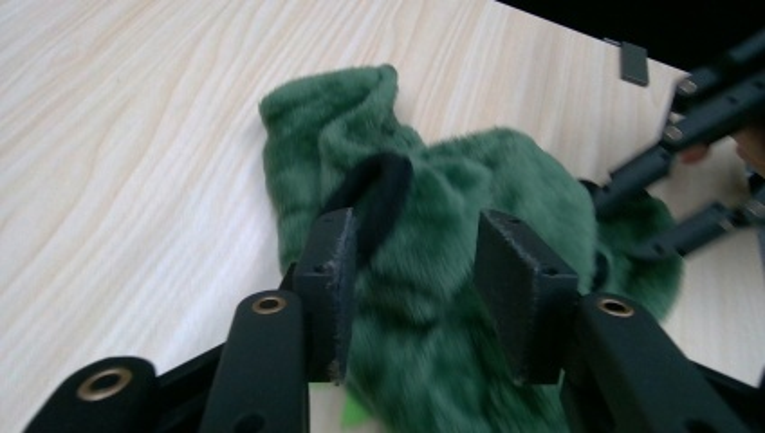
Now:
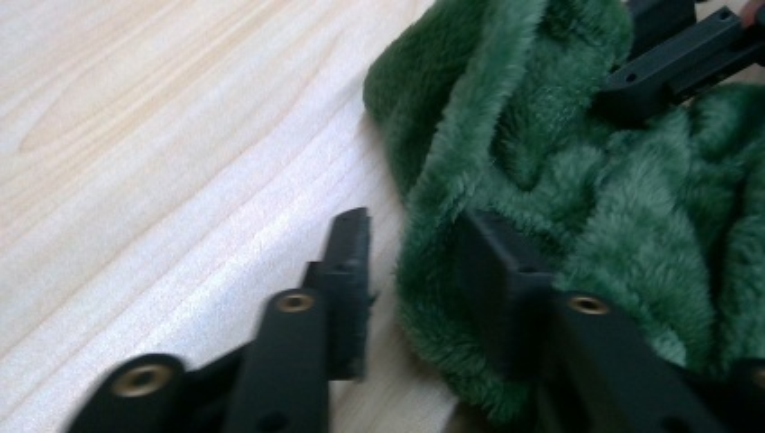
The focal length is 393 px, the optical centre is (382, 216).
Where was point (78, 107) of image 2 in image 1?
out of view
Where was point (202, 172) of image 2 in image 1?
out of view
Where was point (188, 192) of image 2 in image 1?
out of view
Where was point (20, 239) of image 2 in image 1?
out of view
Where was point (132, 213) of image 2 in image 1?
out of view
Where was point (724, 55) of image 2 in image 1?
moved
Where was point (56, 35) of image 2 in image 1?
out of view
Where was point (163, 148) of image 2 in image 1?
out of view
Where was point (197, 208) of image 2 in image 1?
out of view
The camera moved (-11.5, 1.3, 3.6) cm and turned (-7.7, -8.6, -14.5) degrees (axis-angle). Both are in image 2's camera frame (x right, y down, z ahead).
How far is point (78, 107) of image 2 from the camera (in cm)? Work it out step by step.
Match in image 1: out of view, so can't triangulate
Depth by eye: about 13.6 cm
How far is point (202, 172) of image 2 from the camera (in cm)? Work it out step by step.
Match in image 1: out of view, so can't triangulate
Depth by eye: about 13.3 cm
